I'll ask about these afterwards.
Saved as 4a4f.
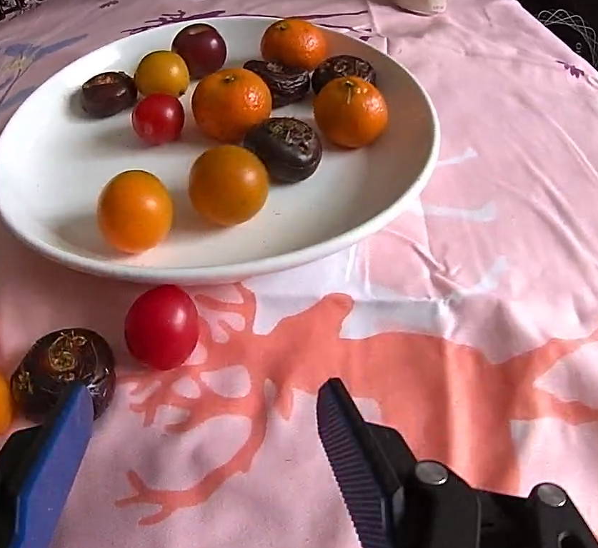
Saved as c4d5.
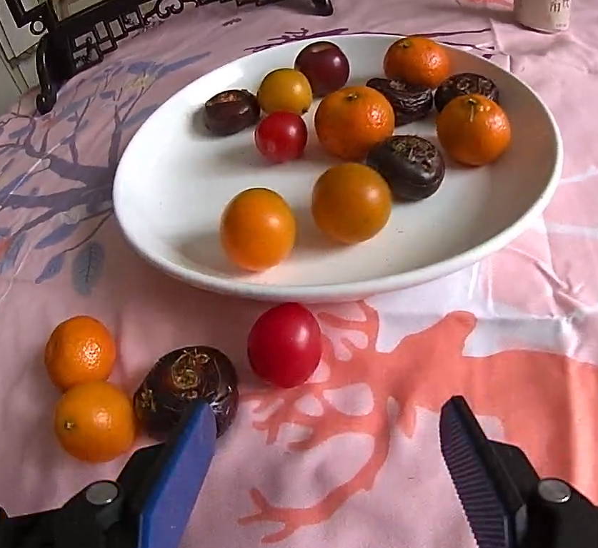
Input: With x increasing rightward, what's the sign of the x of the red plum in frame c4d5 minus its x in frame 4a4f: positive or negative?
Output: positive
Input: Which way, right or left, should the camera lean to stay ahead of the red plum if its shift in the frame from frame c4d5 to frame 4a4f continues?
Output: left
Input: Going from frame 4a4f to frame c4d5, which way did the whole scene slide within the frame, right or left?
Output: right
